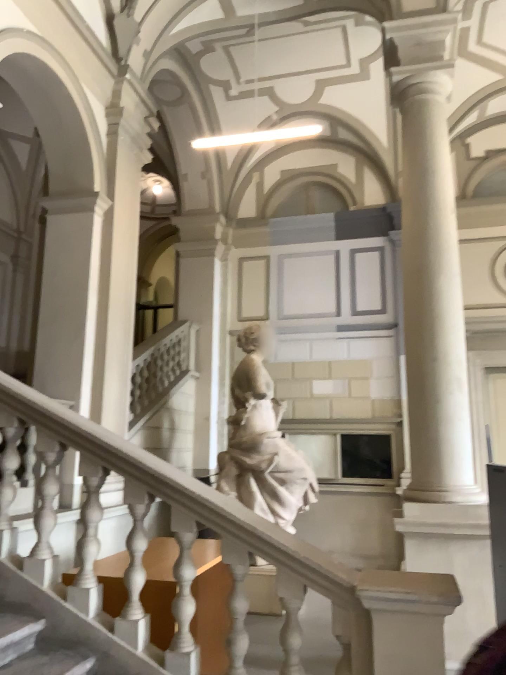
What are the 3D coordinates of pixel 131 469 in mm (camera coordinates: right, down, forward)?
(-612, 708, 2891)

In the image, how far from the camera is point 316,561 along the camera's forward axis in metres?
2.62

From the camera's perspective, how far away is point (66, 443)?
3.03 meters

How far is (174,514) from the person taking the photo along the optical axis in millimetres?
2973

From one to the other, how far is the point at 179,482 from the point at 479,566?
1.63 m

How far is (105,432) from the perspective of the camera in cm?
298

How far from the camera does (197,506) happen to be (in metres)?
2.79

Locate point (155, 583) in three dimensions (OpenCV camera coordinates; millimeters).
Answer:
(-497, 1300, 2922)

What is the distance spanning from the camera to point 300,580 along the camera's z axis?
266 cm

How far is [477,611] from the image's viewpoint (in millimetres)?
2877

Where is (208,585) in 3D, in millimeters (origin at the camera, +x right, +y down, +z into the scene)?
(-210, 1226, 2727)

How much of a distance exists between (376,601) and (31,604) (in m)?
1.73

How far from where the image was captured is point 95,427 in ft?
9.82

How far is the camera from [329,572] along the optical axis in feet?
8.40
